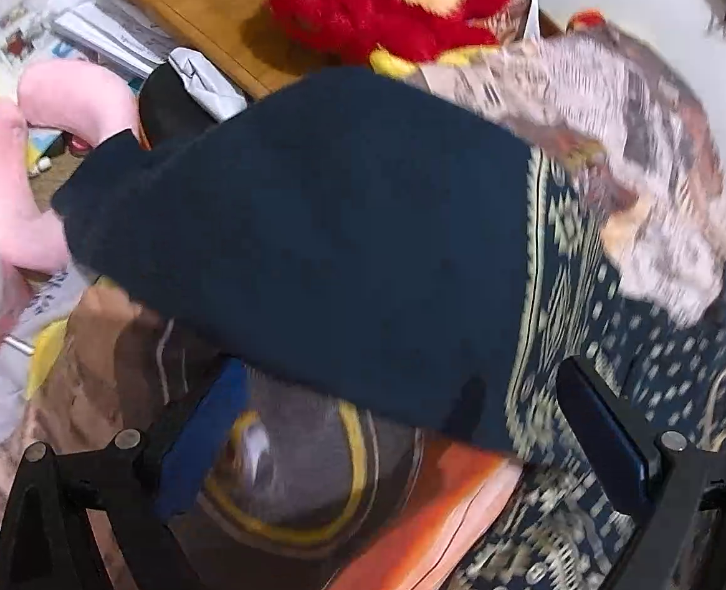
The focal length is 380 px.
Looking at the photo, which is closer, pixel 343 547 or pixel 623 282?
pixel 343 547

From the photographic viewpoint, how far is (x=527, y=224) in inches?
6.20

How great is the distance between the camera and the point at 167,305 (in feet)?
0.381

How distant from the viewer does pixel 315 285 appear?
0.128m

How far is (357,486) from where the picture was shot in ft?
0.411

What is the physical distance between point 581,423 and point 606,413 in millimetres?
12

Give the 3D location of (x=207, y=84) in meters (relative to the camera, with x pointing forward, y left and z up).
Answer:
(0.252, 0.129, 0.161)

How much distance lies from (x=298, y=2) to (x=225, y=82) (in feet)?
0.288

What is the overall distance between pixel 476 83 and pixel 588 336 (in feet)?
0.563

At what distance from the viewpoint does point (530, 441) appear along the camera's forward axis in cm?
16.6

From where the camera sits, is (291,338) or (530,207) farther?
(530,207)

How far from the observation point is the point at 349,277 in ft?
0.440

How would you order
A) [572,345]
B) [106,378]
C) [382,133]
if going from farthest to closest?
[572,345], [382,133], [106,378]

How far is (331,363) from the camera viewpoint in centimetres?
12.4

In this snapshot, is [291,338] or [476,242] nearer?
[291,338]

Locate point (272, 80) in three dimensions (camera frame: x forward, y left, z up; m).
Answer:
(0.273, 0.079, 0.172)

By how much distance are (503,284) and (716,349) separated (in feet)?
1.118

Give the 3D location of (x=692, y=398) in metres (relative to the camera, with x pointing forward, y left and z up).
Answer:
(0.267, -0.322, -0.117)

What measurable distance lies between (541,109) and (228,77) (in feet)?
0.859

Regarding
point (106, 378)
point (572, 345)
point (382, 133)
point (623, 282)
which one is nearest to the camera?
point (106, 378)

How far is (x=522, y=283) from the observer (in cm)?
15.5

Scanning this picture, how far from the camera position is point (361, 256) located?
0.451 ft

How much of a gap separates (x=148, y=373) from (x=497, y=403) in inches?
5.35
